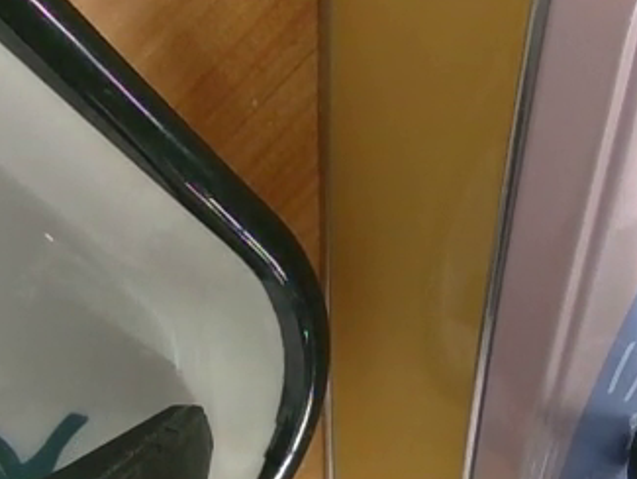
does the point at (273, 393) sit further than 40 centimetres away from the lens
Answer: No
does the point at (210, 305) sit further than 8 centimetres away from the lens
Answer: Yes
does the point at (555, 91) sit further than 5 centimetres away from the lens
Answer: Yes
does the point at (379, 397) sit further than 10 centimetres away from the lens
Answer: Yes
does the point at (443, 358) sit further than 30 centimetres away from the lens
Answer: No
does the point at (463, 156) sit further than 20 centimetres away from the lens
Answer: No
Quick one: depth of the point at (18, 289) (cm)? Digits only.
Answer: 12.8
